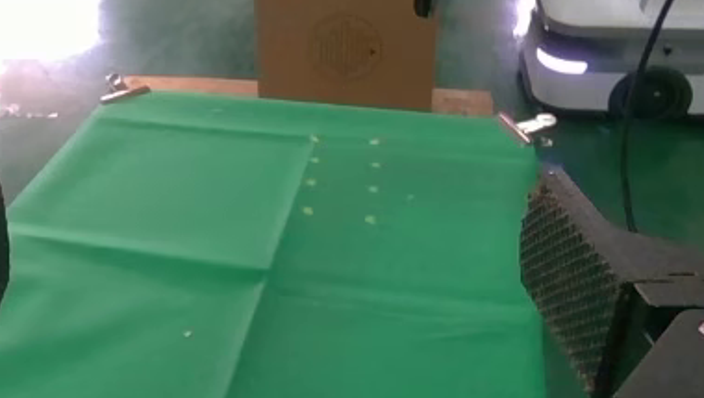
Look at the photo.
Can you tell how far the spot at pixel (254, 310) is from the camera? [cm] Roughly 79.1 cm.
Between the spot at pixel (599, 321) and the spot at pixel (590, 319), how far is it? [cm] approx 0.3 cm
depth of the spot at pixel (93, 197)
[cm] I'd estimate 89.1 cm.
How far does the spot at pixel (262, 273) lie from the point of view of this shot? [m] About 0.835 m from the camera.
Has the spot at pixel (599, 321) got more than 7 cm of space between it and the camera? Yes
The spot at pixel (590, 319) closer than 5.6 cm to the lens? No
